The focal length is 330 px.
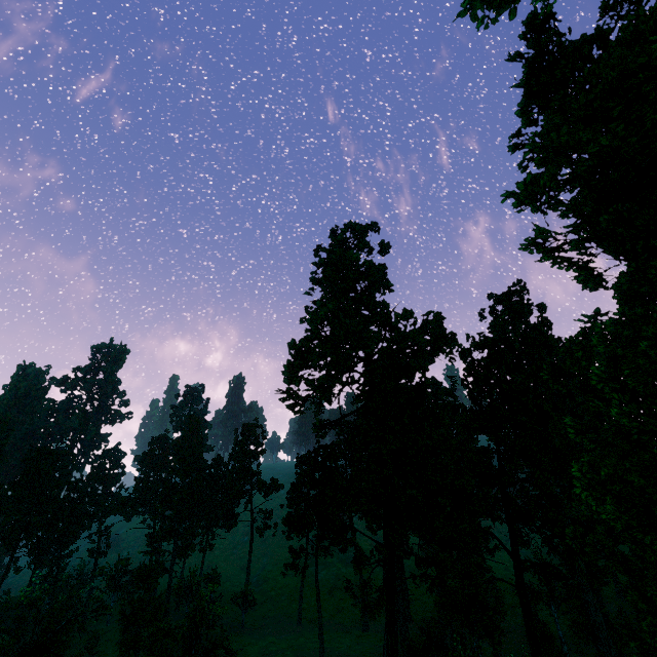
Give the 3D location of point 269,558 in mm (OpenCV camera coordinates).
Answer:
(-12982, 50688, 72250)

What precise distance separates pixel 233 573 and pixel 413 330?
68.5 m

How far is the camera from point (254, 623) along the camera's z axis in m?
49.7

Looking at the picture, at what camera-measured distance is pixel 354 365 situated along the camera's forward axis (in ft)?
123

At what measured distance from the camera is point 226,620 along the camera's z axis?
168 feet

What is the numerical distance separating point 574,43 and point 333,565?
80.2 meters

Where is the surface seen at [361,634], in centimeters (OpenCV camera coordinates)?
(465, 4271, 4578)

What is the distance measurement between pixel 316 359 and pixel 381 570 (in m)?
54.7

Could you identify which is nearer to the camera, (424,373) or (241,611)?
(424,373)

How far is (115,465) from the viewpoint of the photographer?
69.1 metres

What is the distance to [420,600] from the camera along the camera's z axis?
183ft

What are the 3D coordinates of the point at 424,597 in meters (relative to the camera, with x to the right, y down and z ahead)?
(16.44, 46.17, 56.28)

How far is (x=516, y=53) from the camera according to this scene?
51.9ft

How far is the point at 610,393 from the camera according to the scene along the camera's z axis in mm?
7426

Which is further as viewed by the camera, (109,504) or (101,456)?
(101,456)

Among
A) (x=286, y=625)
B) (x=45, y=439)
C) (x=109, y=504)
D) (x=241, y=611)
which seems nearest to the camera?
(x=286, y=625)

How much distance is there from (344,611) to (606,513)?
61.8m

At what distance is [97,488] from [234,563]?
33.8 m

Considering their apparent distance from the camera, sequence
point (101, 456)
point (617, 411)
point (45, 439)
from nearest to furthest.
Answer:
point (617, 411)
point (101, 456)
point (45, 439)

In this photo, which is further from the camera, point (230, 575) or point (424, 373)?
point (230, 575)

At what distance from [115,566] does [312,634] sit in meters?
36.7

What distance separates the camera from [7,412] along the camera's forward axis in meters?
78.2

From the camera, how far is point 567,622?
47719 mm
